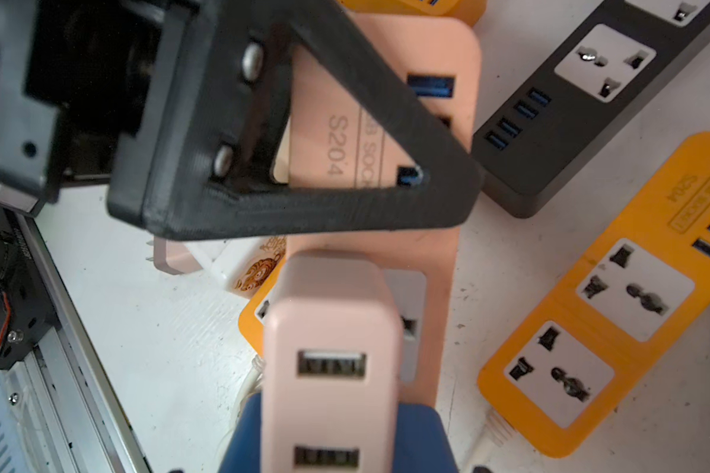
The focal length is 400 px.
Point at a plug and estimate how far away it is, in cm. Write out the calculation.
Pixel: (331, 325)
Endpoints: (263, 377), (397, 383)
Size in the image = √((397 − 263)² + (383 − 377)²) = 134 px
Real size ≈ 2.5 cm
Depth = focal length × real size ÷ size in the image = 400 × 2.5 ÷ 134 = 7.5 cm
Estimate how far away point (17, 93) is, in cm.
7.8
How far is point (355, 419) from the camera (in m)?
0.07
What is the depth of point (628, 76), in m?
0.21
